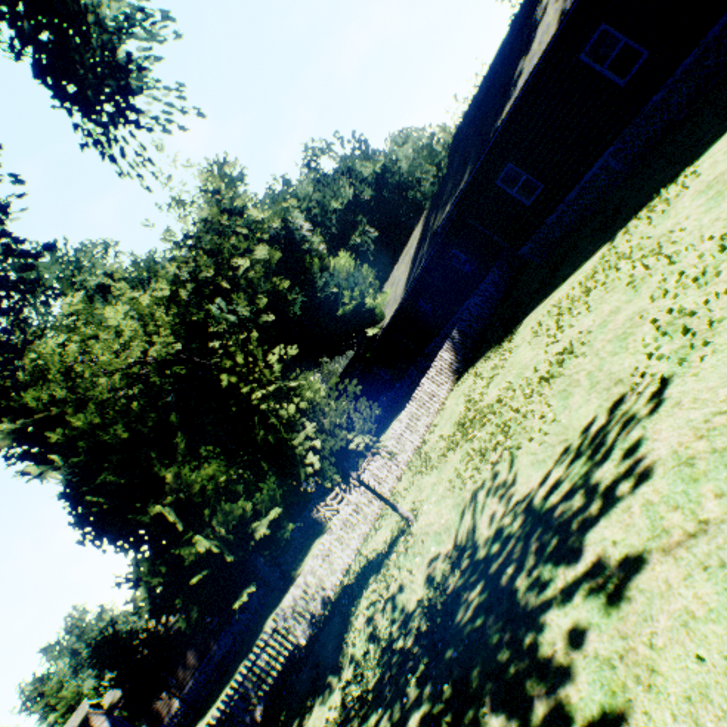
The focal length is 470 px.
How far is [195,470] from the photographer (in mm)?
30191

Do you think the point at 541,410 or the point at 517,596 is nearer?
the point at 517,596

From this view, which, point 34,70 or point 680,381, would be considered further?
point 34,70

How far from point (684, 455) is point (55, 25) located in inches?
740

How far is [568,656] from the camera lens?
4.60m

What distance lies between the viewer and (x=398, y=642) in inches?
362

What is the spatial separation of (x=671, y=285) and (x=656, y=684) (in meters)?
5.98

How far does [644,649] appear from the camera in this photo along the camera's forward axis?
3.86 metres

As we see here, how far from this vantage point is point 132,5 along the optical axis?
14937mm

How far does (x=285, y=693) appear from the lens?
13060 millimetres

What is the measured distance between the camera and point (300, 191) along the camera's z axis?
4154cm

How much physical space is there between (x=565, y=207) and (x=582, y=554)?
50.9ft

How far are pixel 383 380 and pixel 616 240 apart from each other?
97.9ft

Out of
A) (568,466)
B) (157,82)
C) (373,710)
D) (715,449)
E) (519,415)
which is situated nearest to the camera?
(715,449)

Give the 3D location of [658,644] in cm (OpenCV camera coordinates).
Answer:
(231, 220, 377)

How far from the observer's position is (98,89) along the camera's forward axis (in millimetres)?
12785

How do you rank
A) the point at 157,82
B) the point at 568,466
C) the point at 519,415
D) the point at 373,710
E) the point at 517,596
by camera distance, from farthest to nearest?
the point at 157,82 > the point at 519,415 > the point at 373,710 > the point at 568,466 > the point at 517,596

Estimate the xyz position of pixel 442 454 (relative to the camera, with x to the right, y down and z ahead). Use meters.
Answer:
(2.35, 2.68, 14.13)

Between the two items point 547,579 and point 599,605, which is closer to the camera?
point 599,605

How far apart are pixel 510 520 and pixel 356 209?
4075 cm

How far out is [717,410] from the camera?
189 inches

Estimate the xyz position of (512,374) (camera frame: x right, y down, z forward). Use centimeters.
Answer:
(406, 29, 1294)

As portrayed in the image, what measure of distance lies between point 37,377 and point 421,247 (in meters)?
24.3
